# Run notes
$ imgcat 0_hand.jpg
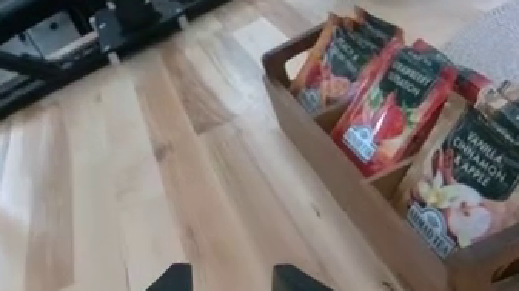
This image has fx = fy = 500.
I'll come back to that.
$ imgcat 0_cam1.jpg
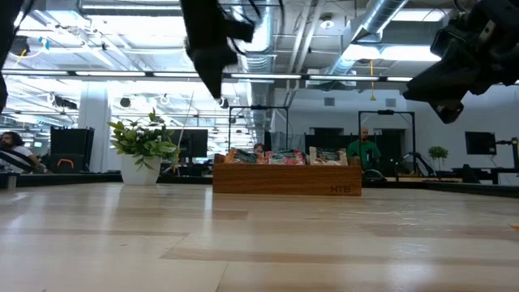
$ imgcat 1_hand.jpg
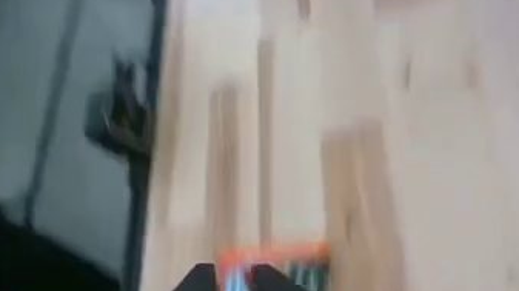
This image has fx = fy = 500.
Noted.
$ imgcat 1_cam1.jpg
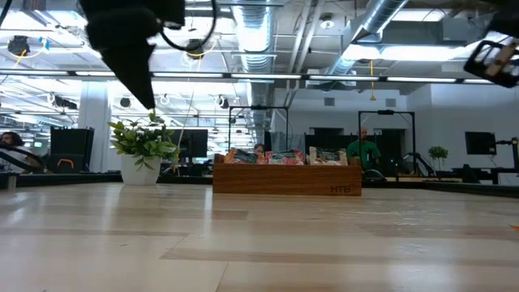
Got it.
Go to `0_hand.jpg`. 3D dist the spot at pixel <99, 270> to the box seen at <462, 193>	0.250 m
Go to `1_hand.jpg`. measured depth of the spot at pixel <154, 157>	0.394 m
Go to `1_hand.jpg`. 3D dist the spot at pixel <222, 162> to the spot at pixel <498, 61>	0.172 m
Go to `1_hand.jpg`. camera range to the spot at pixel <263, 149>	0.338 m
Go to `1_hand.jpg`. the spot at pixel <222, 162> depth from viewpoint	0.353 m
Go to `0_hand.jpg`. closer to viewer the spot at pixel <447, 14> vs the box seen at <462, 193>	the box seen at <462, 193>
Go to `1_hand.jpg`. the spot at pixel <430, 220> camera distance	0.260 m
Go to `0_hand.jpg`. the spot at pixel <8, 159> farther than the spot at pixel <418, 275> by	0.326 m
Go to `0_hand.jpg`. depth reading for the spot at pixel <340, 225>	0.319 m
